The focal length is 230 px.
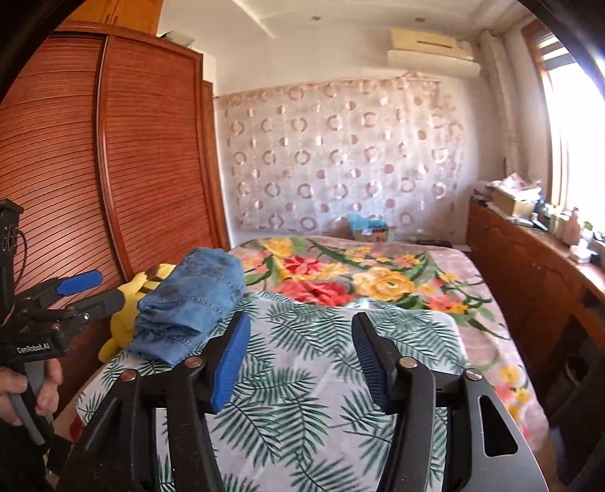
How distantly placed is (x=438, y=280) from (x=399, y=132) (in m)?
1.336

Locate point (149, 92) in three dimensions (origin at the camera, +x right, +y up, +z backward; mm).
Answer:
(-688, 793, -722)

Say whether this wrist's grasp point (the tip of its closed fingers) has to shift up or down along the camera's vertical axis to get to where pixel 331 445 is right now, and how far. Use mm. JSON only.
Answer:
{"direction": "down", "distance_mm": 232}

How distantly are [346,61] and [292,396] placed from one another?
7.670ft

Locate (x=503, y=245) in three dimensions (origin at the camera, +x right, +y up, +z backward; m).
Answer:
(1.413, 0.137, -1.204)

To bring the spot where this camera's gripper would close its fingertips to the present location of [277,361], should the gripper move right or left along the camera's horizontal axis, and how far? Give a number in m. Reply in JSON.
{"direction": "left", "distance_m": 0.043}

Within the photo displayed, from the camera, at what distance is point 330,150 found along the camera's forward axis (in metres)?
1.919

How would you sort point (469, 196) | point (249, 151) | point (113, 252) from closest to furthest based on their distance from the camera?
1. point (113, 252)
2. point (469, 196)
3. point (249, 151)

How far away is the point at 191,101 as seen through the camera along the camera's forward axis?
1027 millimetres

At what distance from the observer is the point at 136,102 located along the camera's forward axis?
67.7cm

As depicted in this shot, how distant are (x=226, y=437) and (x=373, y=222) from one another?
6.521 ft

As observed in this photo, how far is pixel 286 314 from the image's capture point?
1.891 ft

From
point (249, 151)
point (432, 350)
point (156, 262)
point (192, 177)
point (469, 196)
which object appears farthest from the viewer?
point (249, 151)

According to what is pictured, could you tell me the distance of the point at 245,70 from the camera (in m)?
1.725

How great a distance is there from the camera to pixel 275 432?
1.001ft

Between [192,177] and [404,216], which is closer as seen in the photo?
[192,177]

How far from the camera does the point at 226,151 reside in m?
2.146

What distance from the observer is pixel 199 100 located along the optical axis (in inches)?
41.92

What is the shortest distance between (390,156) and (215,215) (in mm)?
1498

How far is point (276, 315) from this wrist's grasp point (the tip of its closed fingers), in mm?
460

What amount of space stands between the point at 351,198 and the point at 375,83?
1102mm

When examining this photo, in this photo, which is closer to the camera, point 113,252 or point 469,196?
point 113,252

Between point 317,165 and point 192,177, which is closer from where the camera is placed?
point 192,177

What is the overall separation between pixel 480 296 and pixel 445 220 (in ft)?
3.848

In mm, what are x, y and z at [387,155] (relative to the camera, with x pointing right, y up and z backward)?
(754, 937, -1804)

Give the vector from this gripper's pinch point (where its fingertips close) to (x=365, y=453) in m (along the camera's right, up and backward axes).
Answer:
(0.096, -0.241, -0.133)

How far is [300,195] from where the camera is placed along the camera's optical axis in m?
2.167
